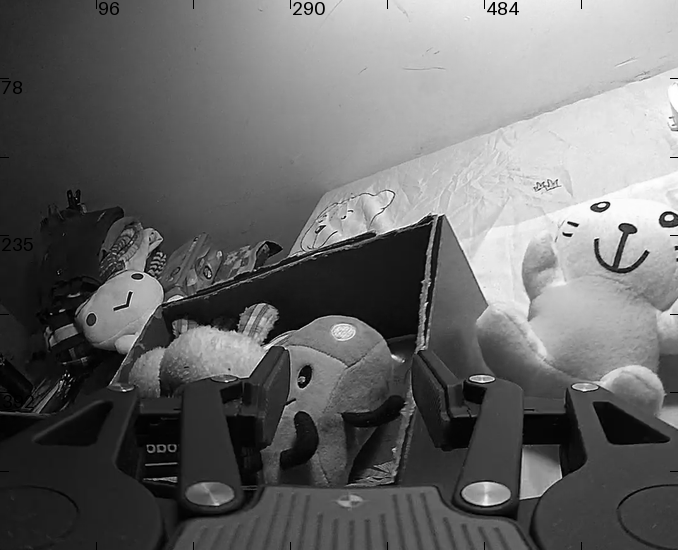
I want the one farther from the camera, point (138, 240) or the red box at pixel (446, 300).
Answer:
point (138, 240)
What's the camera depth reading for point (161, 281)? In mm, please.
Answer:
756
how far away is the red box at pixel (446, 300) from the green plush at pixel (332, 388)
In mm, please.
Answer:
82
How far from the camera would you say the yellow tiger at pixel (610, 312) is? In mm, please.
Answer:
243
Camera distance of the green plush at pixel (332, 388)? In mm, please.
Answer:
265
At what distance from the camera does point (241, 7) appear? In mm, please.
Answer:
631
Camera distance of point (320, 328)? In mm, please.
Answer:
294
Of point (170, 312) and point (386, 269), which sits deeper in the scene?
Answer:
point (170, 312)
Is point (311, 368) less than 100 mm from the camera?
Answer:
no
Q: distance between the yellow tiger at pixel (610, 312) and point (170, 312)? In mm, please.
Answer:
374
